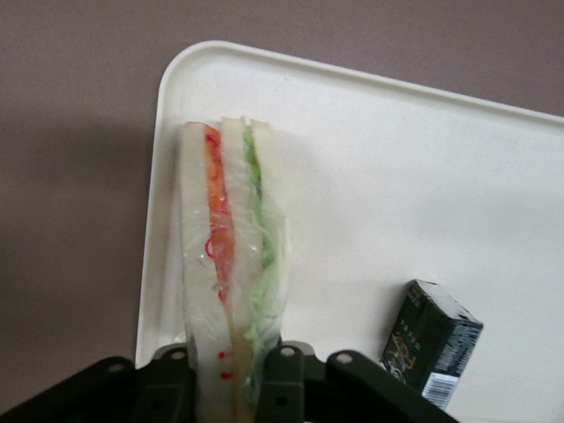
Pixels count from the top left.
[request] I need to know which is nearer the camera, point (330, 164) or point (94, 382).
[reply] point (94, 382)
